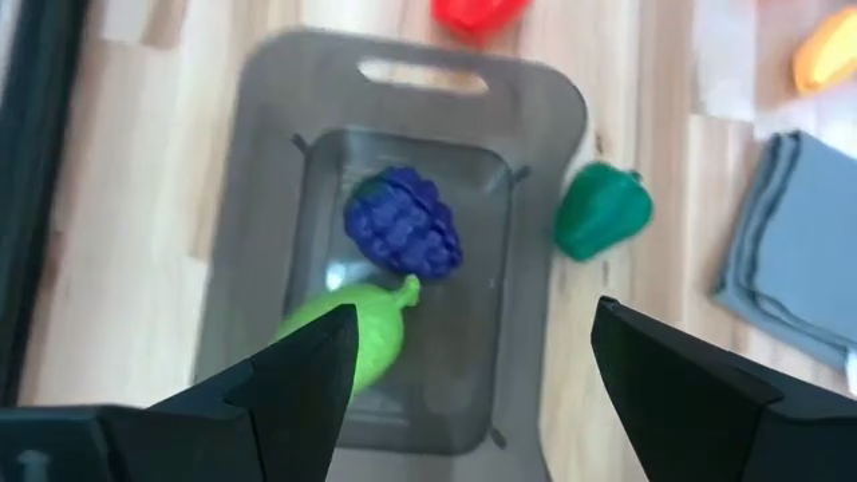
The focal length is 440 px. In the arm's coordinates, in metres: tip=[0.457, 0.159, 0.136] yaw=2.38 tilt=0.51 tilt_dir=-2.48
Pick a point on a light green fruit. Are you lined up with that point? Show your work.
Light green fruit: at (380, 331)
Going straight down, the gripper lands at: (433, 318)
Offset right in the picture ~ -0.028 m
Offset up in the picture ~ -0.006 m
Picture right, in the arm's axes = (cos(yaw), sin(yaw)) = (cos(2.38), sin(2.38)) = (-0.724, 0.690)
Picture up, in the arm's axes = (-sin(yaw), cos(yaw)) = (-0.690, -0.724)
Move = offset right * picture right + offset up * picture up = -0.028 * (-0.724, 0.690) + (-0.006) * (-0.690, -0.724) = (0.024, -0.015) m
Target = tip + move = (0.457, 0.159) + (0.024, -0.015) = (0.481, 0.144) m
Length of the move = sqrt(0.024**2 + (-0.015)**2) = 0.028 m
Lined up (within 0.02 m)? 0.028 >= 0.02, so no
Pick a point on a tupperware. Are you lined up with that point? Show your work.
Tupperware: at (269, 201)
Going straight down, the gripper lands at: (433, 318)
Offset right in the picture ~ -0.091 m
Offset up in the picture ~ 0.064 m
Picture right, in the arm's axes = (cos(yaw), sin(yaw)) = (cos(2.38), sin(2.38)) = (-0.724, 0.690)
Picture up, in the arm's axes = (-sin(yaw), cos(yaw)) = (-0.690, -0.724)
Move = offset right * picture right + offset up * picture up = -0.091 * (-0.724, 0.690) + 0.064 * (-0.690, -0.724) = (0.022, -0.109) m
Target = tip + move = (0.457, 0.159) + (0.022, -0.109) = (0.479, 0.050) m
Length of the move = sqrt(0.022**2 + (-0.109)**2) = 0.111 m
Lined up (within 0.02 m)? 0.111 >= 0.02, so no
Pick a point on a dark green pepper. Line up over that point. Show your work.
Dark green pepper: at (603, 210)
Going straight down, the gripper lands at: (433, 318)
Offset right in the picture ~ 0.080 m
Offset up in the picture ~ 0.052 m
Picture right, in the arm's axes = (cos(yaw), sin(yaw)) = (cos(2.38), sin(2.38)) = (-0.724, 0.690)
Picture up, in the arm's axes = (-sin(yaw), cos(yaw)) = (-0.690, -0.724)
Move = offset right * picture right + offset up * picture up = 0.080 * (-0.724, 0.690) + 0.052 * (-0.690, -0.724) = (-0.094, 0.018) m
Target = tip + move = (0.457, 0.159) + (-0.094, 0.018) = (0.363, 0.177) m
Length of the move = sqrt((-0.094)**2 + 0.018**2) = 0.096 m
Lined up already (within 0.02 m)? 0.096 >= 0.02, so no
